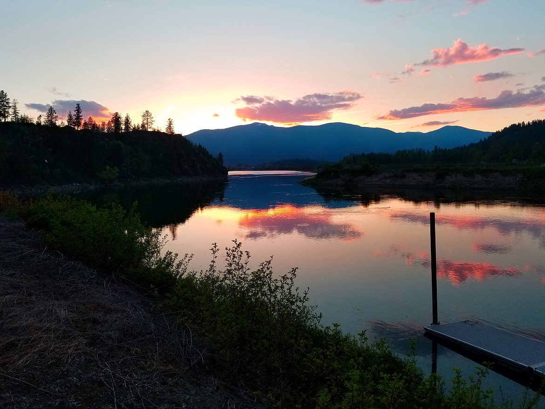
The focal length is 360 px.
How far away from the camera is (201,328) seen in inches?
364

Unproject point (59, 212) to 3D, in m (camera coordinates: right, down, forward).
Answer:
(-10.53, 0.40, 17.87)

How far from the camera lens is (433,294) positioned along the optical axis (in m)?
13.8

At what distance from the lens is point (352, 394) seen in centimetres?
606

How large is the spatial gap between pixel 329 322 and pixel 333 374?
551cm

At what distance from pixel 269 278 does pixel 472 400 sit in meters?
4.95

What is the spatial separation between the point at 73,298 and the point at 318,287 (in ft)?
36.1

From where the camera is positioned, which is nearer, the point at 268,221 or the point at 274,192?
the point at 268,221

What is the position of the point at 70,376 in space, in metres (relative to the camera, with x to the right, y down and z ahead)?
(-3.06, 2.60, 5.45)

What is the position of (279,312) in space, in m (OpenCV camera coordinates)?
(0.16, 2.70, 9.01)

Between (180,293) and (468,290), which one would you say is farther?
(468,290)

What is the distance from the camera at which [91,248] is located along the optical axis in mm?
13198

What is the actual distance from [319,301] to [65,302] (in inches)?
392

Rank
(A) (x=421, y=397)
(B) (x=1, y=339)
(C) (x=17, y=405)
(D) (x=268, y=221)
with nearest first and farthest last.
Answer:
(C) (x=17, y=405)
(B) (x=1, y=339)
(A) (x=421, y=397)
(D) (x=268, y=221)

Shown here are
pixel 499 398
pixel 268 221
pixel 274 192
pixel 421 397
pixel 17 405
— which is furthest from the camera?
pixel 274 192

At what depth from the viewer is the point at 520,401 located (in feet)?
29.7

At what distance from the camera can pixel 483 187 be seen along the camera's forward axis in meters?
77.3

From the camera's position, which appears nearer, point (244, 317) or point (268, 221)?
point (244, 317)

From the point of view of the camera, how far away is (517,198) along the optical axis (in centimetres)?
5671

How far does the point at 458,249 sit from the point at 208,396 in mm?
23140

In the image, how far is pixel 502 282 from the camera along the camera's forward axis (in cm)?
1794

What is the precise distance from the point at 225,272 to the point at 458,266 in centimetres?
1400

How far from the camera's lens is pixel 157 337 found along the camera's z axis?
7853mm
